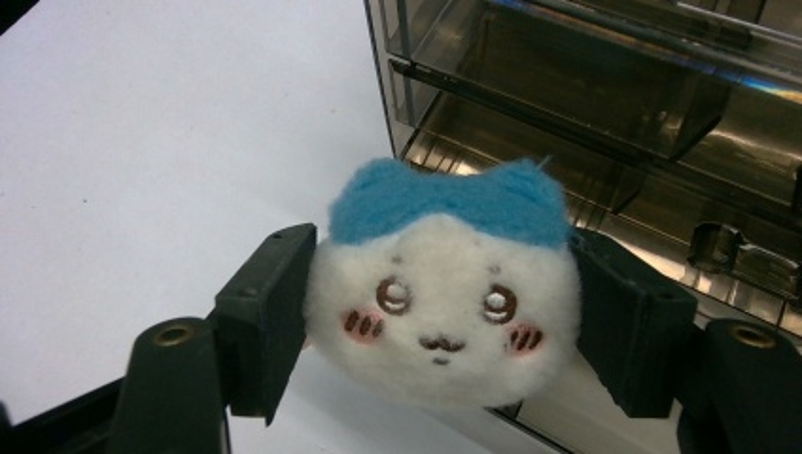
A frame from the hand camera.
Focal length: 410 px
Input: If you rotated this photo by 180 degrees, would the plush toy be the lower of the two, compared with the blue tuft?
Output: No.
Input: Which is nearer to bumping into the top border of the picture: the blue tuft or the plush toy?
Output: The blue tuft.
